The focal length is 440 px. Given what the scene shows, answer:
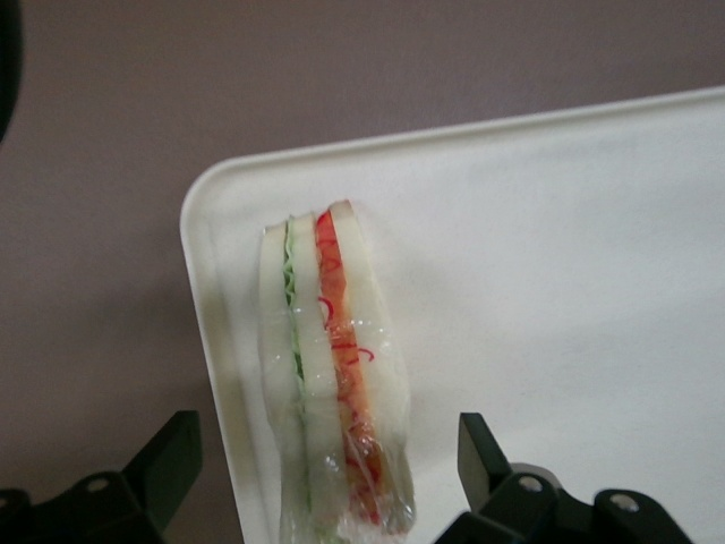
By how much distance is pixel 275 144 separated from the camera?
0.734ft

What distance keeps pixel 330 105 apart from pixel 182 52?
0.077 m

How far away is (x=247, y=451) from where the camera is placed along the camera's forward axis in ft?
0.791

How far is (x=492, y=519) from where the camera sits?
0.090 metres

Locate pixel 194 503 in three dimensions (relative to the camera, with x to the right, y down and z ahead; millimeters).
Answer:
(-98, 129, 250)

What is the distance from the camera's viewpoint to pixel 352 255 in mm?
206

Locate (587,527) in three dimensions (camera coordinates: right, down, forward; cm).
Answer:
(4.9, 5.6, 9.7)

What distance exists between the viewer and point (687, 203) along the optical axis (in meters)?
0.229

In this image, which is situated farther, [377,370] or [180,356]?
[180,356]

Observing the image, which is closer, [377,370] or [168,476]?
[168,476]

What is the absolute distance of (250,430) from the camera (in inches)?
9.45

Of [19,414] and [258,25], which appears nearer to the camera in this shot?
[258,25]

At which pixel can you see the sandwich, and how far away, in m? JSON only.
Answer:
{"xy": [334, 374], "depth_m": 0.167}

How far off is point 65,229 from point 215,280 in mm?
84

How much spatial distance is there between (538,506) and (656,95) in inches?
8.64

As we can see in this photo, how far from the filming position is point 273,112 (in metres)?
0.221

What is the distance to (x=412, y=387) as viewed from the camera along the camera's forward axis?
240 millimetres

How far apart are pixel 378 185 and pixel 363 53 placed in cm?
6.5
